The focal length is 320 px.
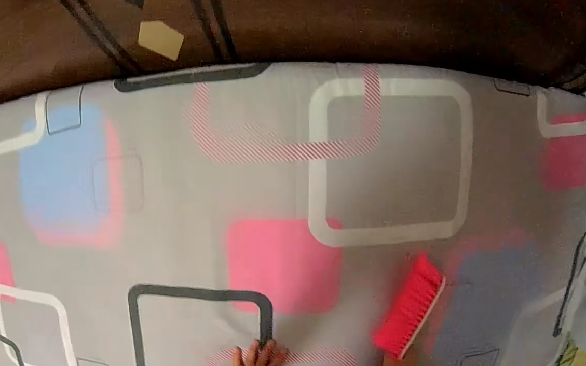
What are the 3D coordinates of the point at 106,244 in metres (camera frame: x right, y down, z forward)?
(-0.348, 0.119, 0.520)

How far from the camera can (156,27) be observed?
401 millimetres

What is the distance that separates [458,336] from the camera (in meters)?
0.496

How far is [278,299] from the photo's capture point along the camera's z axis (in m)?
0.527

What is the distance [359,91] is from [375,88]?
2.8 centimetres

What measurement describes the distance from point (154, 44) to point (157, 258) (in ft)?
1.224

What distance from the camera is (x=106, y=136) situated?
0.494 m

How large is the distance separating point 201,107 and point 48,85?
0.328 metres

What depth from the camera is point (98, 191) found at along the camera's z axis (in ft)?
1.669

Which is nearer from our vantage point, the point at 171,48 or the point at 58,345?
the point at 171,48

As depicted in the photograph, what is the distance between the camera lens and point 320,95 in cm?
48.1

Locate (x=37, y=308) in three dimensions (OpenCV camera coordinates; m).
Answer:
(-0.578, 0.301, 0.521)

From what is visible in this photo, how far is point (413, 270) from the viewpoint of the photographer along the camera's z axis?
1.631 ft

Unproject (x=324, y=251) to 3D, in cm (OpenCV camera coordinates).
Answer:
(5.4, 11.0, 51.4)

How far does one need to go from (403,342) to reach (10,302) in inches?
35.31

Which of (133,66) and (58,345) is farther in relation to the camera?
(58,345)

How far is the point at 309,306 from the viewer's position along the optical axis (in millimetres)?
527

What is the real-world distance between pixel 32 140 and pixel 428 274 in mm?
798

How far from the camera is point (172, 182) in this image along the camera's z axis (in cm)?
50.6

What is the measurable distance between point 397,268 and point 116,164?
0.519 metres
